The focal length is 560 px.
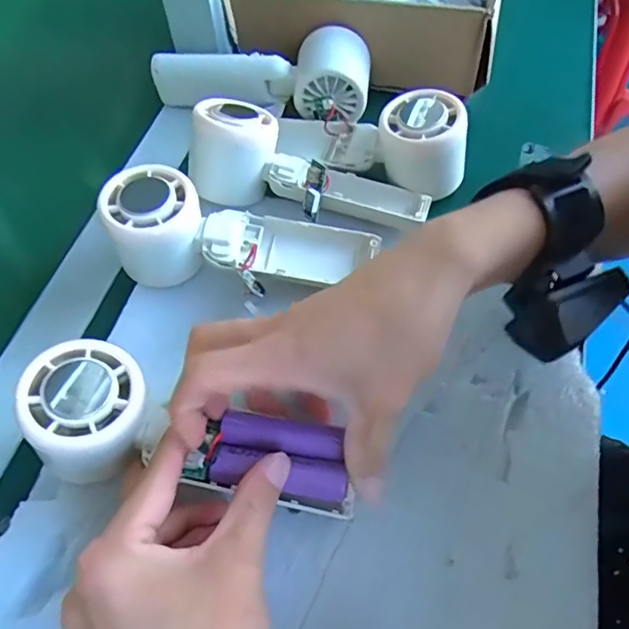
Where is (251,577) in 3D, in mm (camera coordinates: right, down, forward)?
(-25, 103, 222)

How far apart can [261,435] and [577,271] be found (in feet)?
0.58

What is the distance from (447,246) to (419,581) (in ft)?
0.51

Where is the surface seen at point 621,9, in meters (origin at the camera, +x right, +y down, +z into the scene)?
(0.685, -0.680, 1.259)

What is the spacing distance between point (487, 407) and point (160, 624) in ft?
0.63

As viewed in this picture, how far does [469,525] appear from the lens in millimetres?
277

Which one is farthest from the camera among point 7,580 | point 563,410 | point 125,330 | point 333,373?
point 125,330

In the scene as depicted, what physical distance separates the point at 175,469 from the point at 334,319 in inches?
3.75

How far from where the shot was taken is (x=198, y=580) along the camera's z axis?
0.21m

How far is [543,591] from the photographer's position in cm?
26.0

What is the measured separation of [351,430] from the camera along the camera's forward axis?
0.26 meters

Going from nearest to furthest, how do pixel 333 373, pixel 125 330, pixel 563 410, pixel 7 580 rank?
pixel 333 373
pixel 7 580
pixel 563 410
pixel 125 330

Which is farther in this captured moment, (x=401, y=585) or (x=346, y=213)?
(x=346, y=213)

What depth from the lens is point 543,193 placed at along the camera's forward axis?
0.868ft

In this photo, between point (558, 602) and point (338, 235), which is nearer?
point (558, 602)

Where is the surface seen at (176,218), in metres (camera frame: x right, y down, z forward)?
(-0.080, -0.055, 0.326)

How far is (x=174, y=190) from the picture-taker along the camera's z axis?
1.087ft

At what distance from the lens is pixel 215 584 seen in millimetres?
214

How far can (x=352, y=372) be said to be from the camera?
9.66 inches

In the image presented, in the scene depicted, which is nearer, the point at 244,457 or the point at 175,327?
the point at 244,457

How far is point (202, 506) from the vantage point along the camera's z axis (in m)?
0.28

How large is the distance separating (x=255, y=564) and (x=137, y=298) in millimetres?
190

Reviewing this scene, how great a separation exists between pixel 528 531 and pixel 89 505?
0.717ft
